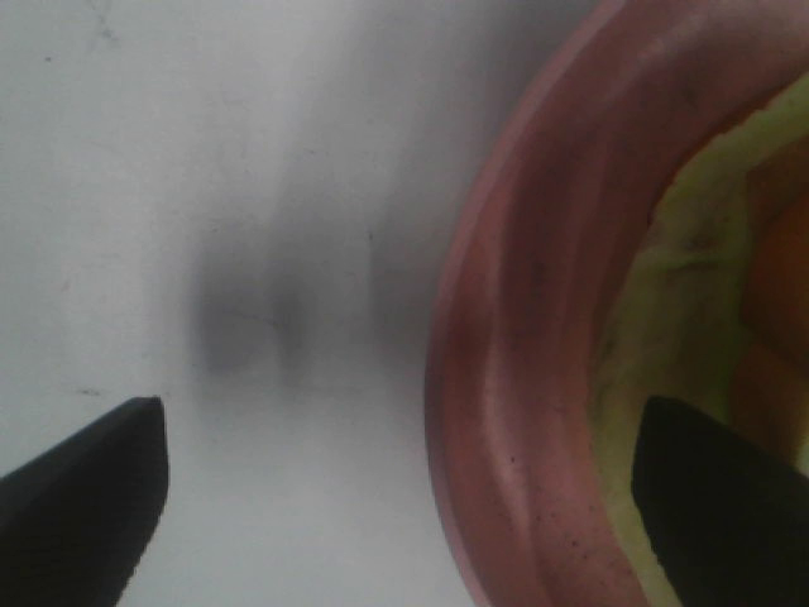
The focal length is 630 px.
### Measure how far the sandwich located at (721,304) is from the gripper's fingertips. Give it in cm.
6.9cm.

